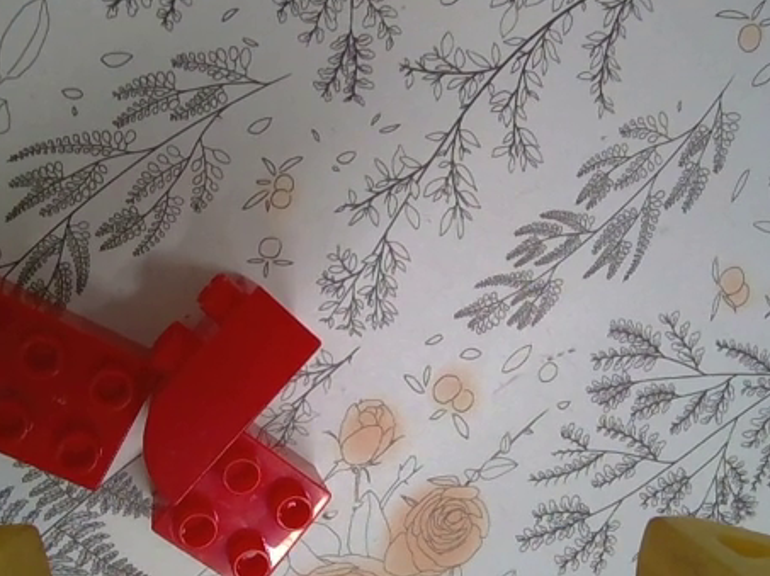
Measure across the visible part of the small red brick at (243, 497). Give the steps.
Real size ≈ 3.3 cm
Endpoints: (196, 557), (281, 449)
Size in the image = √((281 - 196)² + (557 - 449)²) = 137 px
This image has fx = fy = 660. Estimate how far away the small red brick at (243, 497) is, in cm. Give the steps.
Distance from the camera = focal length · real size / size in the image = 660 · 3.3 / 137 = 15.9 cm
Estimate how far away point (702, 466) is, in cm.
21.4
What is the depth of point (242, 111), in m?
0.165
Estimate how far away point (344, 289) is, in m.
0.177
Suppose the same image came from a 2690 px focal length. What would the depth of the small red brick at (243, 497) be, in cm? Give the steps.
Distance from the camera = focal length · real size / size in the image = 2690 · 3.3 / 137 = 64.8 cm
